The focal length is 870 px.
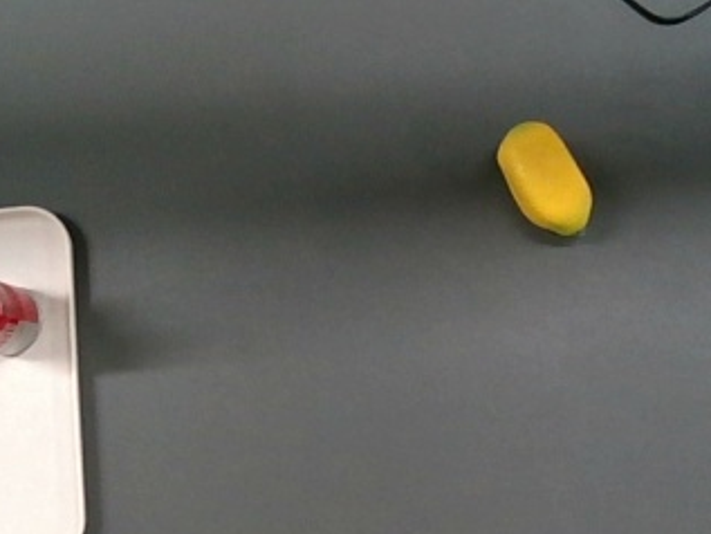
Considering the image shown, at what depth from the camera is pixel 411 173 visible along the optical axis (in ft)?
2.14

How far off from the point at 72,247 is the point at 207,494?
0.695 ft

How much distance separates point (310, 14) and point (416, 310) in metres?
0.24

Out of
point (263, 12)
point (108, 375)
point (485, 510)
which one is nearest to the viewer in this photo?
point (485, 510)

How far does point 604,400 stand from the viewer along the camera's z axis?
2.003 ft

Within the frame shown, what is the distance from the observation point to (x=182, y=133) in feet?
2.20

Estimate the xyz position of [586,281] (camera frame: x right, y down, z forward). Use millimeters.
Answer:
(168, 11, 627)

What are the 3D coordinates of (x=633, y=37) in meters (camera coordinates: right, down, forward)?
(0.208, -0.170, 0.657)

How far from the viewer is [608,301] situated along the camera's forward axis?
2.045ft

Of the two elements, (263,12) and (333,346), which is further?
(263,12)

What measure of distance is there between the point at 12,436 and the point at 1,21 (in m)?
0.32

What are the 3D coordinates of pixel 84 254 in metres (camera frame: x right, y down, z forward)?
(-0.204, -0.008, 0.660)

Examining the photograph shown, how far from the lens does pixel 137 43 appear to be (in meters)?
0.69

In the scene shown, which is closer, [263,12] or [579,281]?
[579,281]

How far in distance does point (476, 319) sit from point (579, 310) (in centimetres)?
7.5

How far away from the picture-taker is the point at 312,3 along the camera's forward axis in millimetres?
682

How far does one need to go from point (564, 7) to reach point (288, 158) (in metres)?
0.24

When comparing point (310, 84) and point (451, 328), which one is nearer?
point (451, 328)

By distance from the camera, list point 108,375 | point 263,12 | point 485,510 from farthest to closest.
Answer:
point 263,12
point 108,375
point 485,510

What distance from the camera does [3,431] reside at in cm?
64.0

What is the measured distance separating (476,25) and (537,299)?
0.21 metres

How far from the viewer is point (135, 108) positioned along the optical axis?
2.224 ft

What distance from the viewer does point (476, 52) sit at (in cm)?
66.5
